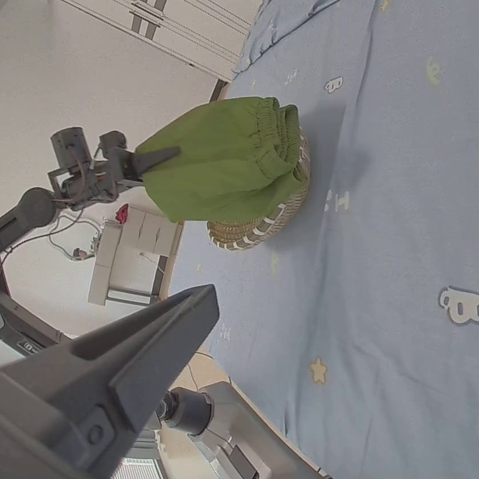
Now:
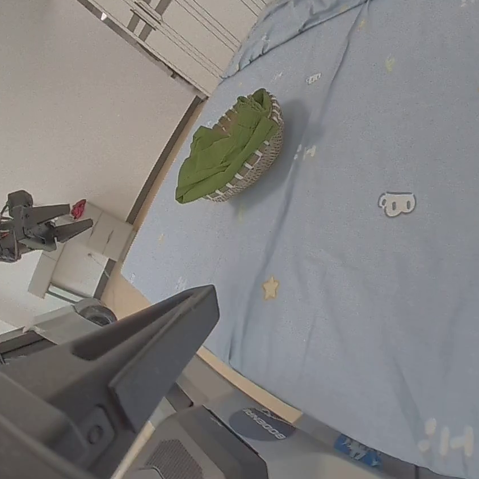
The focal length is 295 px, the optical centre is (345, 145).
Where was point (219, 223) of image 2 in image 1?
[253, 272]
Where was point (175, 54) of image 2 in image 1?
[185, 46]
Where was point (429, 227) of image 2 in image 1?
out of view
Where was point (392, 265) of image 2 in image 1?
[459, 387]
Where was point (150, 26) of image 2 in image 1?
[153, 25]
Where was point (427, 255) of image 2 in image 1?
out of view
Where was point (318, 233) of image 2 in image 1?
[365, 320]
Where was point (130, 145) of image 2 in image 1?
hidden
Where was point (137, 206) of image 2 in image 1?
hidden
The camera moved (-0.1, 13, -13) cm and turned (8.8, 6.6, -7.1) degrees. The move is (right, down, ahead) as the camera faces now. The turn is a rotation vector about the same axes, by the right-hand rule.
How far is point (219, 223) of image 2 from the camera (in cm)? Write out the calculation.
In image 1: (253, 272)
Lens distortion: too large to triangulate
Depth ≈ 60.8 cm
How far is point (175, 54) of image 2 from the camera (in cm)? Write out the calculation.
In image 1: (185, 46)
Lens distortion: too large to triangulate
Depth ≈ 210.9 cm
